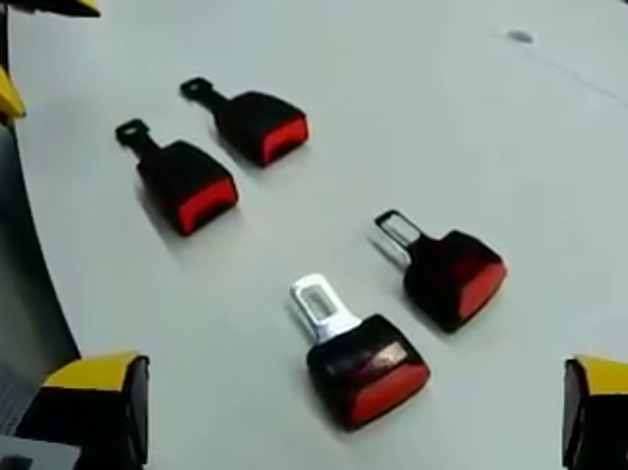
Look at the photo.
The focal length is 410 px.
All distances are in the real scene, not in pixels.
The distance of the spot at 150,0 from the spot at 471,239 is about 65.3 centimetres.
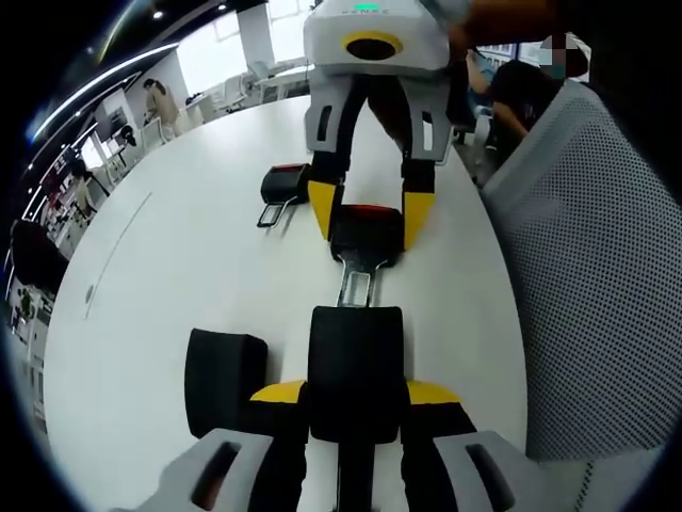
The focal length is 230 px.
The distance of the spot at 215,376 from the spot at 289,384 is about 4.9 centimetres.
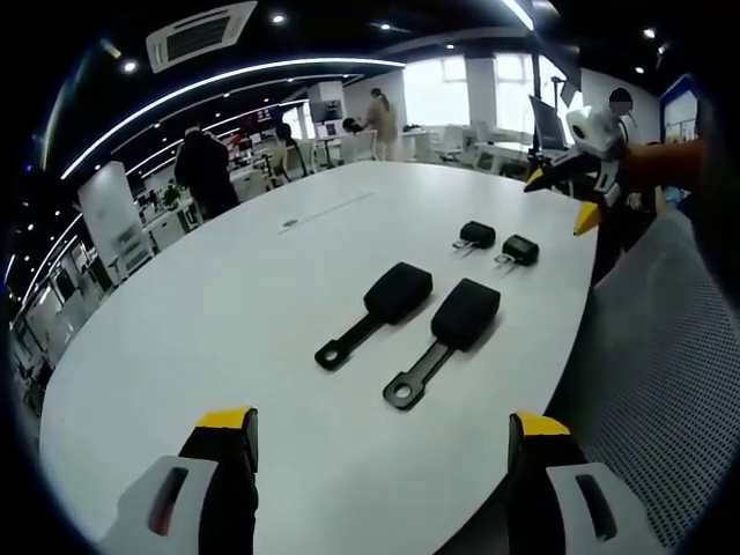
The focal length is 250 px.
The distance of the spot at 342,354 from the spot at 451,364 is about 10.8 centimetres.
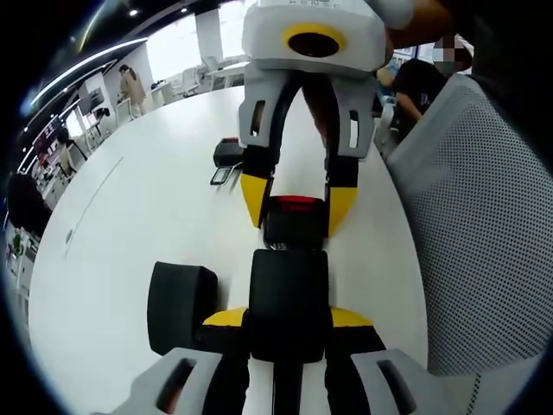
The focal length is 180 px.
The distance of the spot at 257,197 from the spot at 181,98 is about 424.7 centimetres.
